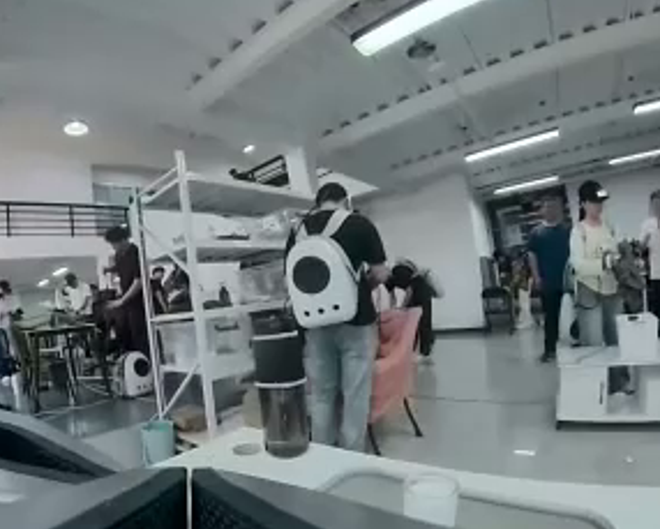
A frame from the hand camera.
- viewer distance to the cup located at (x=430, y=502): 30.8 centimetres
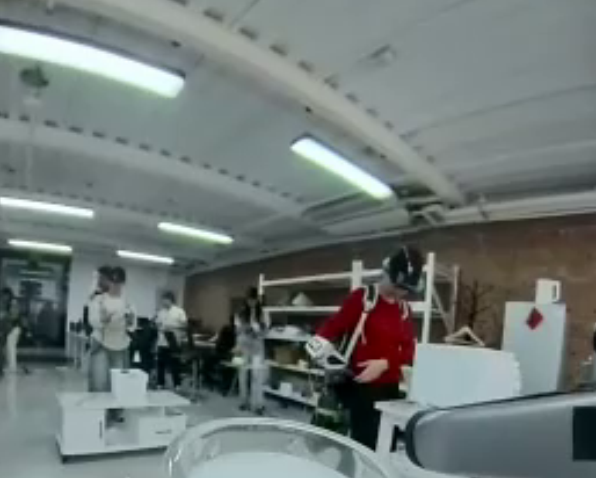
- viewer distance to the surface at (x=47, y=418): 258.2 centimetres
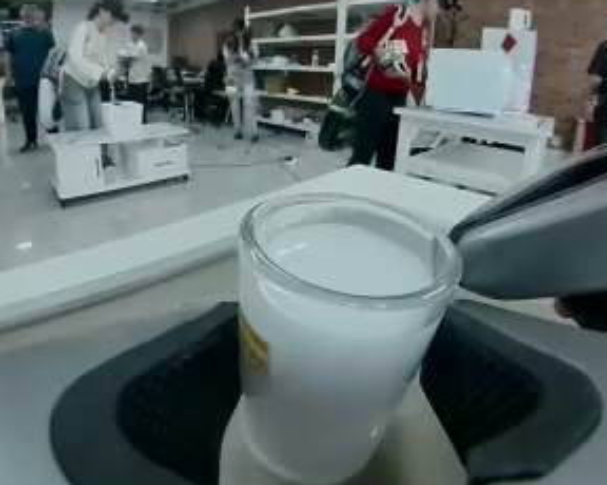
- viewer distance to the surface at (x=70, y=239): 168.3 centimetres
